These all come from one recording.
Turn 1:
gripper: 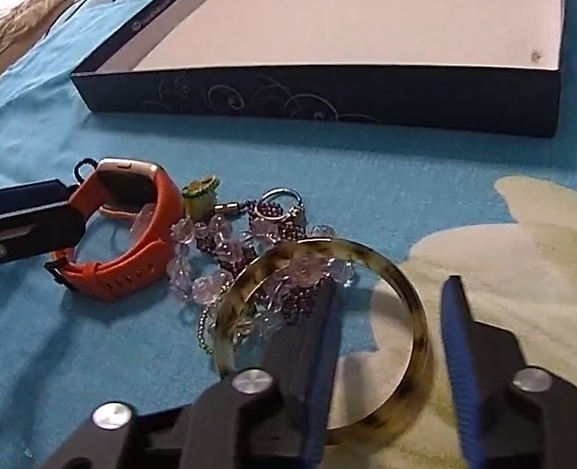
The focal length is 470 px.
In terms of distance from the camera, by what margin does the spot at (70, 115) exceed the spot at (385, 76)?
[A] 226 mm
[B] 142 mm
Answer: B
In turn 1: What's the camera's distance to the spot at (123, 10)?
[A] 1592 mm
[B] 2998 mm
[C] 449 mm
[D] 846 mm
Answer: C
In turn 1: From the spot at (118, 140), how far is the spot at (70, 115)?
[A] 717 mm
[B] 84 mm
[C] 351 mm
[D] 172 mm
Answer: B
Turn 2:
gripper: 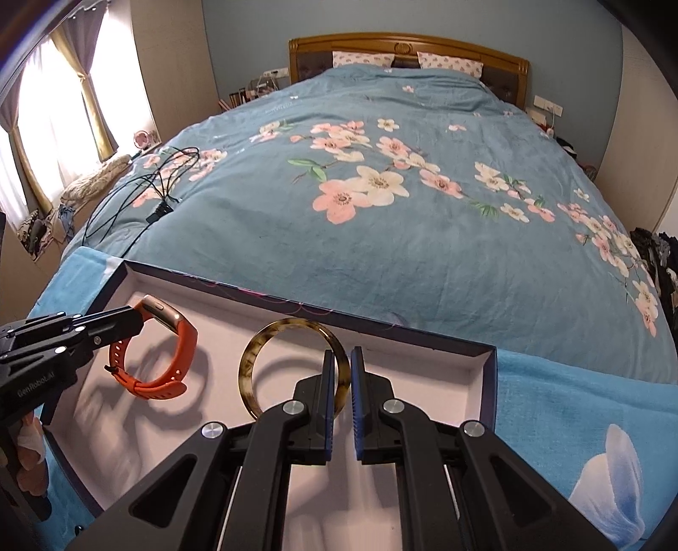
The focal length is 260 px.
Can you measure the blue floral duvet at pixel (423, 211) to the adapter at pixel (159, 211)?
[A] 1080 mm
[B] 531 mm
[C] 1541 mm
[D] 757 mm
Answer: B
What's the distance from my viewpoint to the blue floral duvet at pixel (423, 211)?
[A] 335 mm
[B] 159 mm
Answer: A
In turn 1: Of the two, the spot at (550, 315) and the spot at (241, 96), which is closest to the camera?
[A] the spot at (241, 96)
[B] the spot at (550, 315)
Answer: B
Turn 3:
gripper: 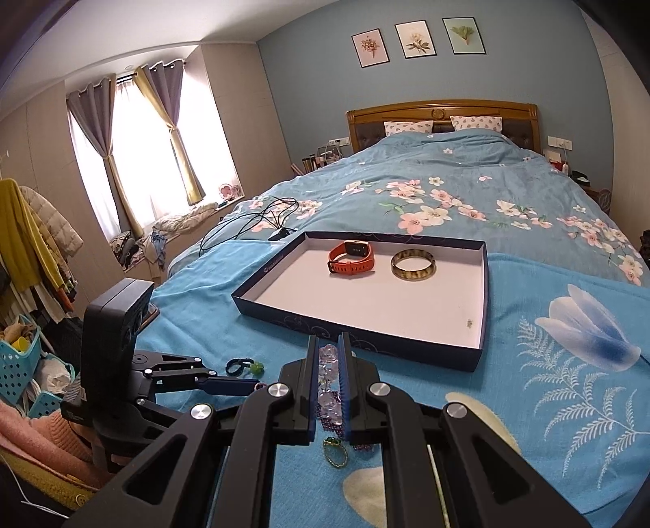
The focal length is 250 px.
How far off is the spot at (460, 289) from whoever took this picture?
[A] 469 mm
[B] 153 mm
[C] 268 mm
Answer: C
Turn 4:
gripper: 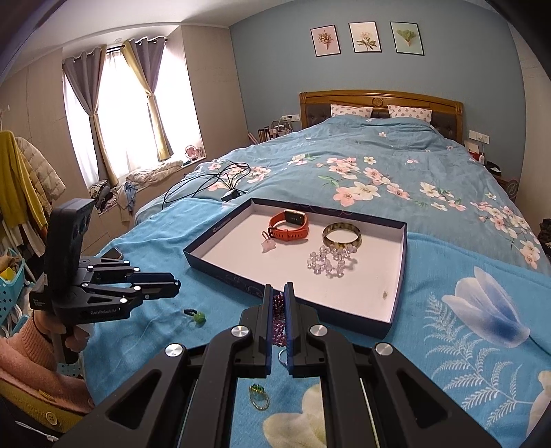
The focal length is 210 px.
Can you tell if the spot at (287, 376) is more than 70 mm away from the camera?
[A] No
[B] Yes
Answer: B
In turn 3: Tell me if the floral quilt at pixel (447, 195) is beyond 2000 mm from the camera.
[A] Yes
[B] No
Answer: B
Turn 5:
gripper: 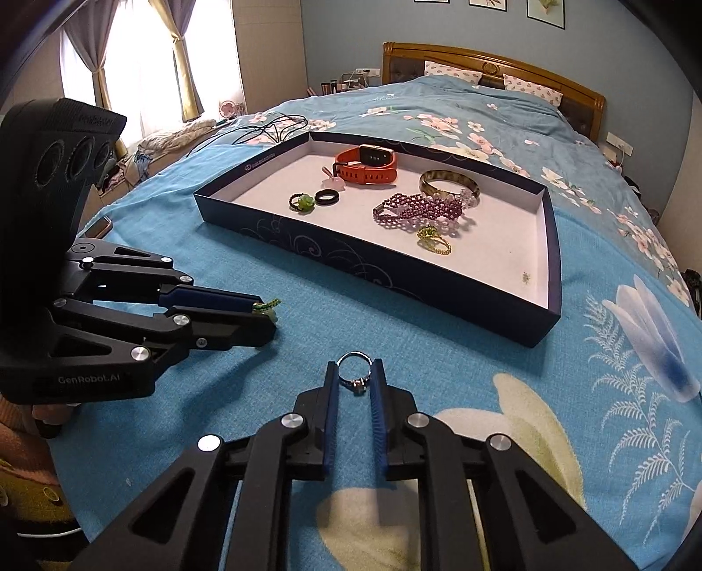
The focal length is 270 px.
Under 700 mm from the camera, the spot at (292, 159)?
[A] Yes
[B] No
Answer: A
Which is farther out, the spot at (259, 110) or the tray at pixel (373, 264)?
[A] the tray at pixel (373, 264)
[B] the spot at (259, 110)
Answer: B
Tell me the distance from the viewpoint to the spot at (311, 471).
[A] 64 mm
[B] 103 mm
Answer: A
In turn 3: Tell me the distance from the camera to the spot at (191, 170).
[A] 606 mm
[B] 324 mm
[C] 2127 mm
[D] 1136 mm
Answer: C
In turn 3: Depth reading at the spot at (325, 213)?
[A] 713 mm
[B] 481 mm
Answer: A
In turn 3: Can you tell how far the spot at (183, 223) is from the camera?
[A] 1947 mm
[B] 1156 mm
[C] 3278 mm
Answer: A
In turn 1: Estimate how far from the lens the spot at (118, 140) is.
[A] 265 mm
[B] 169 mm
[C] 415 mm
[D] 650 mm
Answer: A
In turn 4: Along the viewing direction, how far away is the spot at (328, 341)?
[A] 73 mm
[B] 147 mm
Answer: A
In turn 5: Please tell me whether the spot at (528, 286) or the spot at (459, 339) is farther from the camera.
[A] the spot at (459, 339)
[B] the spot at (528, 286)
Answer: B
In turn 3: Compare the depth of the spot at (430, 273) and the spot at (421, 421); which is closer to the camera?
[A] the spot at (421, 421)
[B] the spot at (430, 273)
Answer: A
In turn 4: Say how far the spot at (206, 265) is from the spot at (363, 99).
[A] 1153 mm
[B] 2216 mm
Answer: B
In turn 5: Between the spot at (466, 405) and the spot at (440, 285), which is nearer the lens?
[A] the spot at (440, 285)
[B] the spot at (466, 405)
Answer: B
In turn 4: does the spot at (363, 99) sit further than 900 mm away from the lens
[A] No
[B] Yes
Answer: B
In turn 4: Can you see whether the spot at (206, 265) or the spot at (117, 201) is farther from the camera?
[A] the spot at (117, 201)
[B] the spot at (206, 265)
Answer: A
